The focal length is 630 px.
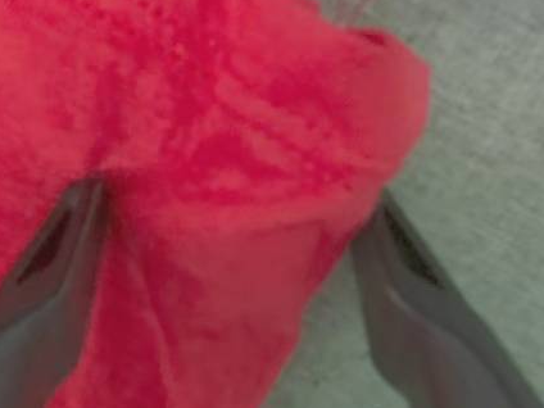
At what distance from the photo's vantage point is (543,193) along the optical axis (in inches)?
4.07

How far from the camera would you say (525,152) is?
102mm

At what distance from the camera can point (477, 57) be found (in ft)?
0.33

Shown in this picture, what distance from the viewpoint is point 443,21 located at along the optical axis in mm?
99

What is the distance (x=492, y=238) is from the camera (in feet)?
0.34

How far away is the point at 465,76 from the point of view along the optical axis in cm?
10.0

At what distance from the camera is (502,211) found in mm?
104
